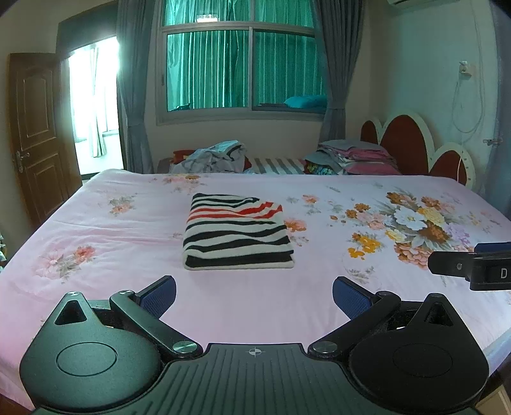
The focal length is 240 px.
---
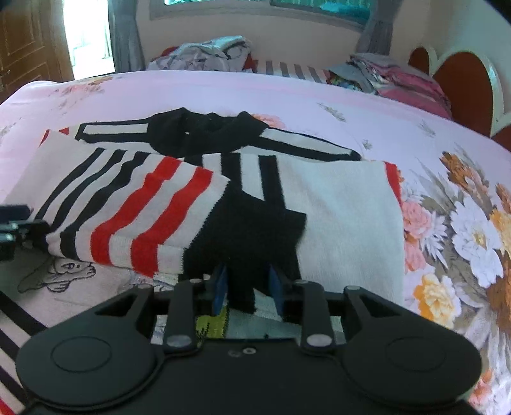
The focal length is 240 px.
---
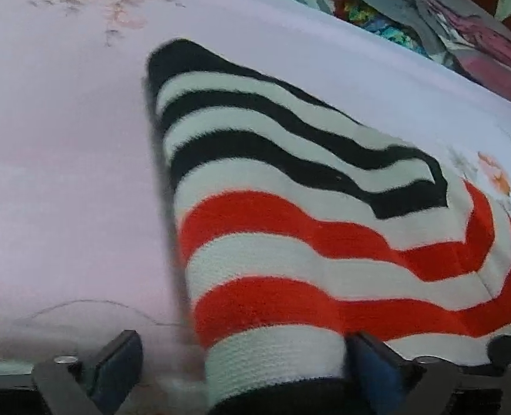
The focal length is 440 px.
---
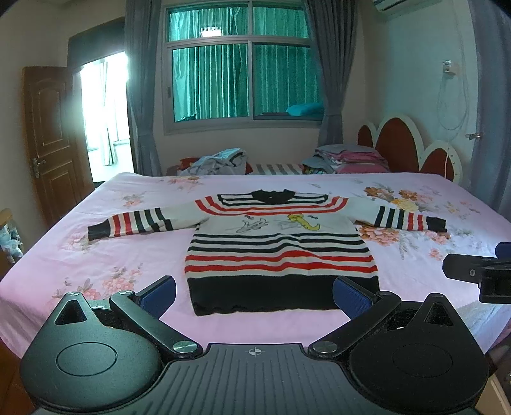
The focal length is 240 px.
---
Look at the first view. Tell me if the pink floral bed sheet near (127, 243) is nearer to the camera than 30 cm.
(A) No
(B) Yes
(A) No
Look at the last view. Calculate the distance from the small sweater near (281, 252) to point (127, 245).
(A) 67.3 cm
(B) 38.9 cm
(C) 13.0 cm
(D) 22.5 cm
(B) 38.9 cm
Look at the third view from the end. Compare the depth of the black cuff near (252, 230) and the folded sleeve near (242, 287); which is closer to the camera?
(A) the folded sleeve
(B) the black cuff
(A) the folded sleeve
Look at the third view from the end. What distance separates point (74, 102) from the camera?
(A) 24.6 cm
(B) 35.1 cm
(B) 35.1 cm
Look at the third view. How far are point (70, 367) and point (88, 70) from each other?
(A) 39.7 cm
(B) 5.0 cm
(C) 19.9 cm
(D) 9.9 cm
(C) 19.9 cm
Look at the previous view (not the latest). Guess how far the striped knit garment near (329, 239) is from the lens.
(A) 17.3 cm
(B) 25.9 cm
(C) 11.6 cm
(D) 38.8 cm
(A) 17.3 cm
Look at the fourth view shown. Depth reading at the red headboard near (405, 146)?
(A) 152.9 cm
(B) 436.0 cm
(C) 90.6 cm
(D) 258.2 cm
(A) 152.9 cm
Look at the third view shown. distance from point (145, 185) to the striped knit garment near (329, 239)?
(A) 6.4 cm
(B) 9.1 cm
(B) 9.1 cm
